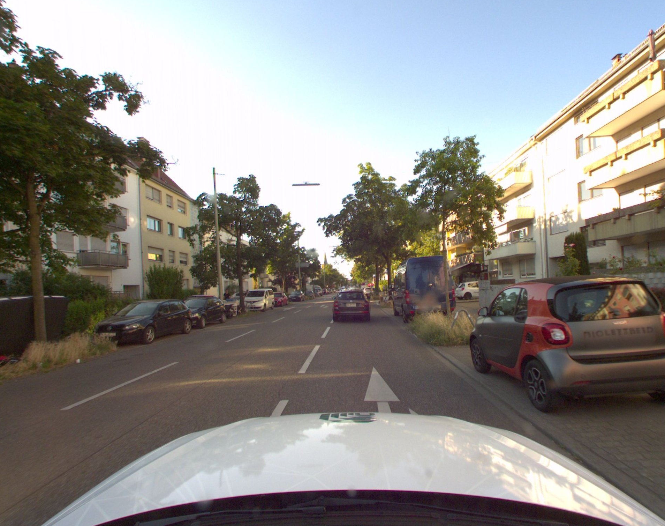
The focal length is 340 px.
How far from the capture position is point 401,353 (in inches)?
298

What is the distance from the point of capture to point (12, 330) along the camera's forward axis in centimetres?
842

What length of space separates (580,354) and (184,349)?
961 centimetres

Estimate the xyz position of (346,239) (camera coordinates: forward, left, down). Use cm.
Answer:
(2630, -113, -172)

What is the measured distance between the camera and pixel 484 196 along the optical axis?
8.97m

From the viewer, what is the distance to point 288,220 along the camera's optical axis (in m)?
39.4

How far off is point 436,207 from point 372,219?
1225 cm

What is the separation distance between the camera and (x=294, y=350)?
8.34m

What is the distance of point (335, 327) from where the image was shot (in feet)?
43.3

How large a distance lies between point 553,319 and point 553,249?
23707 millimetres

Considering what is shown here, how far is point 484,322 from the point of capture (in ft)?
17.5

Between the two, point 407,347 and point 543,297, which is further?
point 407,347

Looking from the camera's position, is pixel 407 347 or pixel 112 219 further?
pixel 112 219

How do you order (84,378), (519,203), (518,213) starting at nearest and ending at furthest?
1. (84,378)
2. (518,213)
3. (519,203)

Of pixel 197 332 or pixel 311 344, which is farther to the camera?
pixel 197 332

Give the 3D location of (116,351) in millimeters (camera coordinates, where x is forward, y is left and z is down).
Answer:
(10419, 6576, 2693)

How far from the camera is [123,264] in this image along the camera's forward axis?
2530 centimetres

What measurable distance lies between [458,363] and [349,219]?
21.3 m

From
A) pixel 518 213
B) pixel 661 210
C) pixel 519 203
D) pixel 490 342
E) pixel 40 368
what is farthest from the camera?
pixel 519 203

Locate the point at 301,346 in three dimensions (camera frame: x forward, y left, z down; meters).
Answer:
(8.85, 0.82, 2.18)

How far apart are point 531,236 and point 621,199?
8.80 metres

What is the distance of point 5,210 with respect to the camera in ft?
33.0

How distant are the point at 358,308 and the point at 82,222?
9.91m
